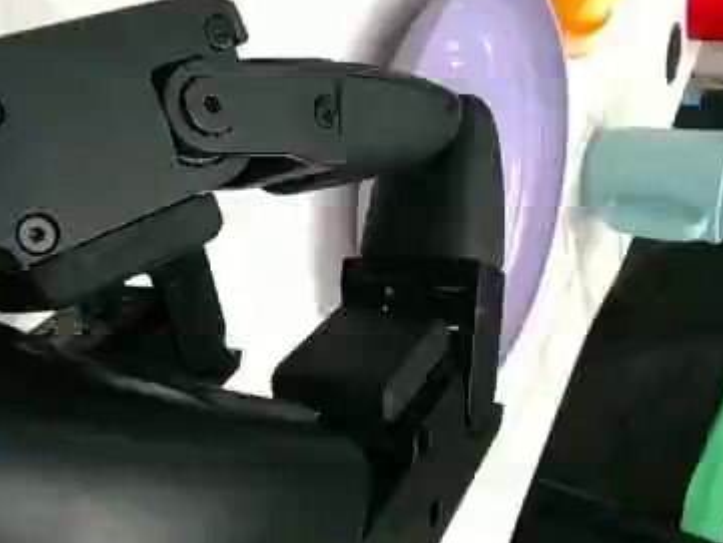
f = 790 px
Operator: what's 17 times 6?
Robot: 17 times 6 is 102.
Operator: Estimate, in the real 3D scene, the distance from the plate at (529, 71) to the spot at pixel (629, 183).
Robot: 16.7 cm
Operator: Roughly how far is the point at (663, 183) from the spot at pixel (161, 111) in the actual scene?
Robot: 49.2 cm
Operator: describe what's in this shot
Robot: A black robot gripper is in front of a shiny purple plate-like object on a white surface, with a pale blue-green object, an orange object and a few other partly visible items at the right.
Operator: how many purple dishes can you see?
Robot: There is one purple dish.
